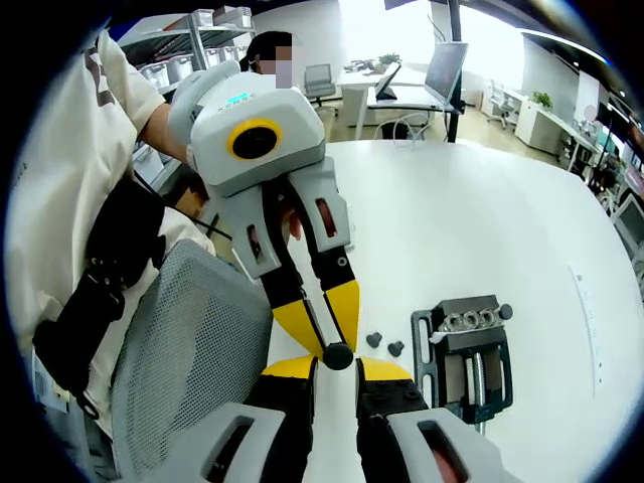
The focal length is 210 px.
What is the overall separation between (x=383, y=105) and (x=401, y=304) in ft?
1.84

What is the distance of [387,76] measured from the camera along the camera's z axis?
50.1cm

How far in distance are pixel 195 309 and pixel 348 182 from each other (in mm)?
370

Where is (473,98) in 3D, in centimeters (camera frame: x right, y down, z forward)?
(270.5, -304.1, 257.7)

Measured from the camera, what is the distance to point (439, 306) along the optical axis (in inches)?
8.86

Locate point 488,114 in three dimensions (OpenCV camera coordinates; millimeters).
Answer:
(2764, -2519, 2391)

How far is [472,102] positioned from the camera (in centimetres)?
265.9

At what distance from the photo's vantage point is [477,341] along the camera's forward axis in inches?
7.09

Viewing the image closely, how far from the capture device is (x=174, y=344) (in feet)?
0.59

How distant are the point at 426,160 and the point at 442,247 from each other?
277 millimetres

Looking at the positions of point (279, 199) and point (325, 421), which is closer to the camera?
point (279, 199)

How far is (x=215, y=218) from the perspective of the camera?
1.59 metres

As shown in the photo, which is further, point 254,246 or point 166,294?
point 166,294

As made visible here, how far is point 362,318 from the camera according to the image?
265 mm

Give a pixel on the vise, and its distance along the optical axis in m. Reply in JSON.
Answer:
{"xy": [463, 363], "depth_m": 0.184}

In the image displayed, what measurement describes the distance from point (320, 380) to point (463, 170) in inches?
20.96

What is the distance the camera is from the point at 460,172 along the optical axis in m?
0.42

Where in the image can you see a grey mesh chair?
(182, 343)
